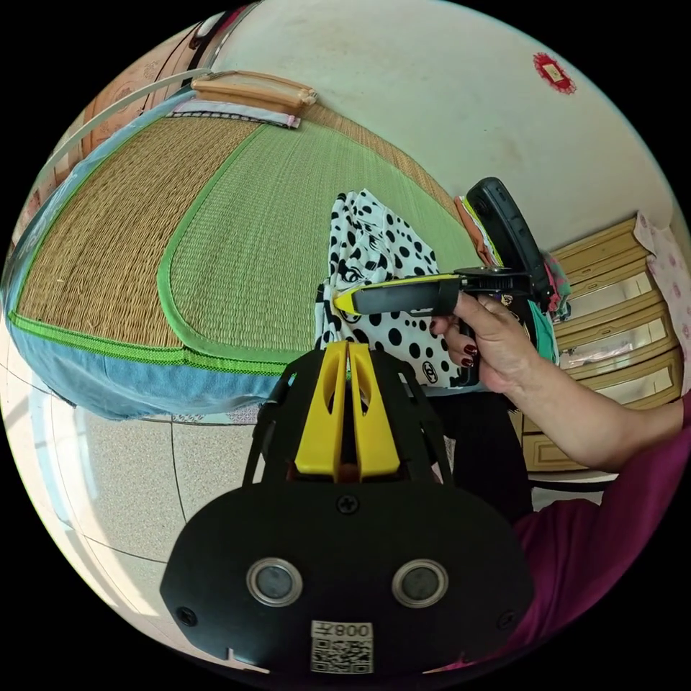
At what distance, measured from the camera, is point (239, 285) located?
231 millimetres

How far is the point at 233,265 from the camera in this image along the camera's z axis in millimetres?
232

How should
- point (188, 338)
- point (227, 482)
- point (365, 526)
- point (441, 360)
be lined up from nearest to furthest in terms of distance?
point (365, 526)
point (188, 338)
point (441, 360)
point (227, 482)

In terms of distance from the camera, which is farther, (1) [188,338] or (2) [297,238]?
(2) [297,238]

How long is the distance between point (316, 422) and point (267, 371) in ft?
0.582

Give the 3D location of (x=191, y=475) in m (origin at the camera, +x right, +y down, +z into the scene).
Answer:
(-0.621, 0.485, 0.562)

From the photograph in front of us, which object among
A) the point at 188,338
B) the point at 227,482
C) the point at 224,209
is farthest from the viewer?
the point at 227,482

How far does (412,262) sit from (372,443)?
17.49 inches

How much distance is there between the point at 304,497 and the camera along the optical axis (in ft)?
0.159

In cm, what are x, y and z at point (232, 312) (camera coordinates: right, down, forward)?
(-14.2, -4.8, 22.0)

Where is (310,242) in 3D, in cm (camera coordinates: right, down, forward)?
(-6.6, -18.7, 31.5)

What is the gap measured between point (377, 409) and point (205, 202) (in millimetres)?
385

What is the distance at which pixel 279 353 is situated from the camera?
0.241 m

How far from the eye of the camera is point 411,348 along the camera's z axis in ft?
1.160

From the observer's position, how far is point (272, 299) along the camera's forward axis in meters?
0.253

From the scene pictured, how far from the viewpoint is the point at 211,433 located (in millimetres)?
662

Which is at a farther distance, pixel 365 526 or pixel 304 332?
pixel 304 332

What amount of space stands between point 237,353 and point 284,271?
13.7 centimetres

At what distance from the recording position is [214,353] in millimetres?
199

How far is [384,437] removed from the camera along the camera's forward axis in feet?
0.234

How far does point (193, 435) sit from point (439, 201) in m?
1.578

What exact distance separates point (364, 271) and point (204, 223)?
267 mm

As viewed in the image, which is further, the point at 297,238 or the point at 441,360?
the point at 441,360
